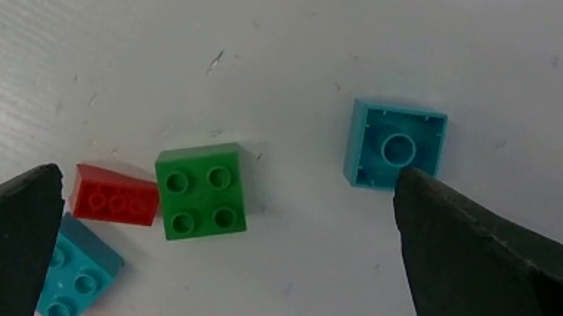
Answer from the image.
If the robot visits the small teal brick at (84, 266) first and then the green square brick at (200, 177), which way does it travel between them, right or left?
Right
Approaching the green square brick at (200, 177) to sweep it apart from the small teal brick at (84, 266): come at it from the right or left, in camera terms?
Left
